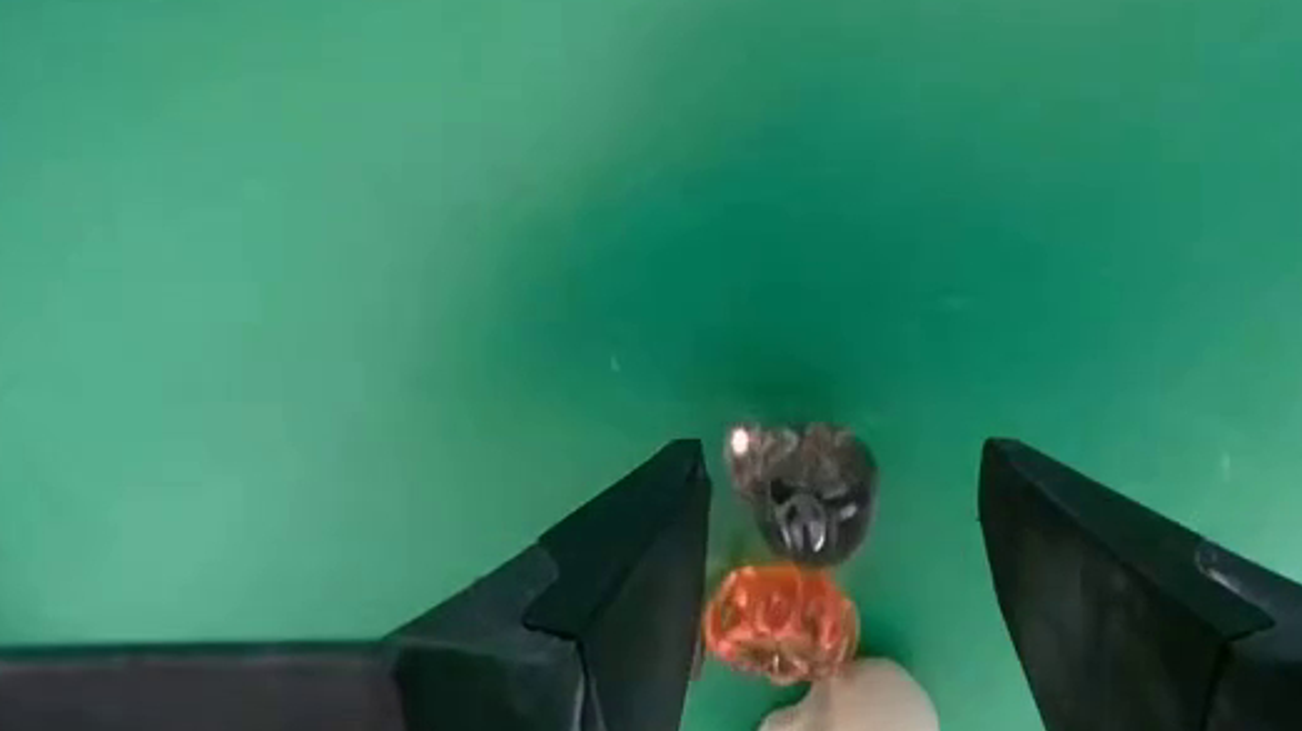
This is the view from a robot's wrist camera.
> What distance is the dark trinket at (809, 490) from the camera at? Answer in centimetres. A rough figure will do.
About 12 cm.
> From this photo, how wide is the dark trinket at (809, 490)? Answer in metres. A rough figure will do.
Somewhere near 0.02 m.
